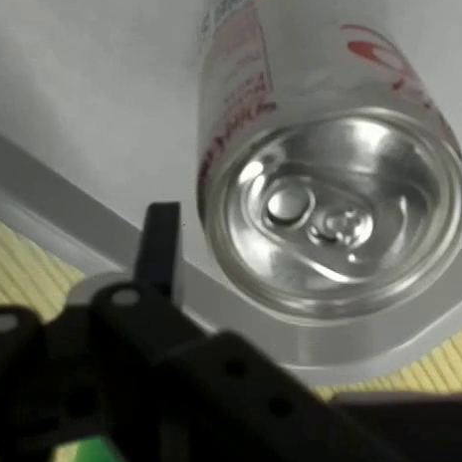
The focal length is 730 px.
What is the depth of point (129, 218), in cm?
27.3
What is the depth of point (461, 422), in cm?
8.9
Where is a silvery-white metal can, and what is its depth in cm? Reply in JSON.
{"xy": [334, 179], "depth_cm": 14.3}
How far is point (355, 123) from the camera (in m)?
0.137
